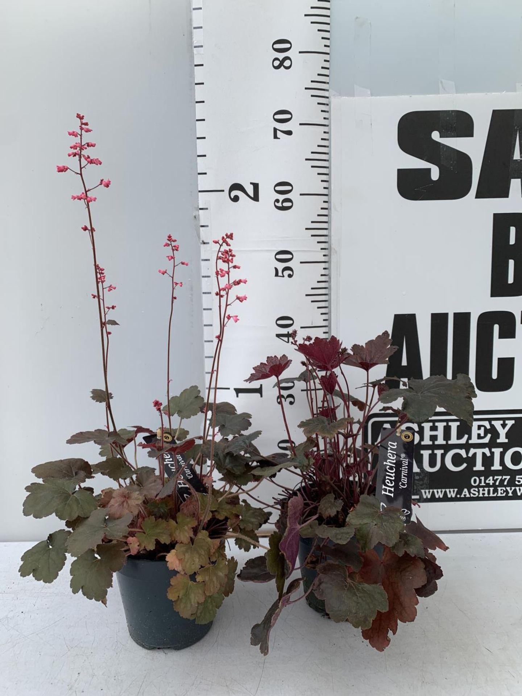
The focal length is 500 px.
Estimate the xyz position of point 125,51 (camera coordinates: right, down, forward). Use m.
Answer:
(-0.30, -0.66, 1.11)

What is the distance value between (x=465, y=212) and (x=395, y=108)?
28 cm

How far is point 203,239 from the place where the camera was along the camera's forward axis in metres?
1.12

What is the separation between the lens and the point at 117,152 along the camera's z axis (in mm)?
1141

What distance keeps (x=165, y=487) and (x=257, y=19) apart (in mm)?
961

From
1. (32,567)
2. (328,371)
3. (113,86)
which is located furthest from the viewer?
(113,86)

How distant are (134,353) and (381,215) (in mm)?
664

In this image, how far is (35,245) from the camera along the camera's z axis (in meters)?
1.17

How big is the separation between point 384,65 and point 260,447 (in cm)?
90

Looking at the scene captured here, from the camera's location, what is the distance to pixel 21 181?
1.15m

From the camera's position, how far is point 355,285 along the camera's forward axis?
1.17m

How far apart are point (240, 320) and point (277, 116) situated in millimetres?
450

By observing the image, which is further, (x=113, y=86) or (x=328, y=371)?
(x=113, y=86)

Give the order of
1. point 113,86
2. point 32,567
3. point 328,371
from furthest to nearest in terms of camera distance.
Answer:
1. point 113,86
2. point 328,371
3. point 32,567

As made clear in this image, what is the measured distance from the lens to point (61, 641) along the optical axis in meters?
0.91

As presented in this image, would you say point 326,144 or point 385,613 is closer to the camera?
point 385,613

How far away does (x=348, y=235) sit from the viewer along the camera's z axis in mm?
1154

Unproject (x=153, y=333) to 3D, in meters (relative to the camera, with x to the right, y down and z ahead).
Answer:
(-0.26, -0.03, 1.20)

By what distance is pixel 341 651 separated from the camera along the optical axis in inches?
33.8

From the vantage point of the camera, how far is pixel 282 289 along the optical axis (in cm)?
113

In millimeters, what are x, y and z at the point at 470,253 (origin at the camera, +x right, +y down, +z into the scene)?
(485, -217, 1159)

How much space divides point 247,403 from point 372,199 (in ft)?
1.80

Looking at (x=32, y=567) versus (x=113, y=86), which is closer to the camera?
(x=32, y=567)
